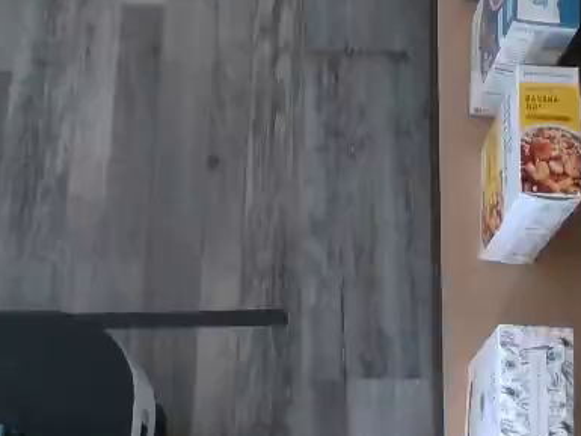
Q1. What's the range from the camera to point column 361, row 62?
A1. Roughly 46.5 in from the viewpoint.

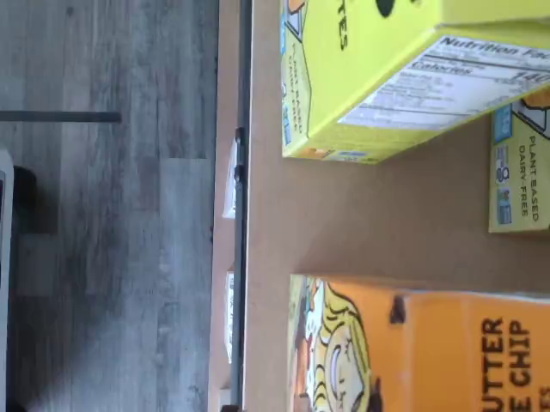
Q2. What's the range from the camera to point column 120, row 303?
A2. Roughly 36.0 in from the viewpoint.

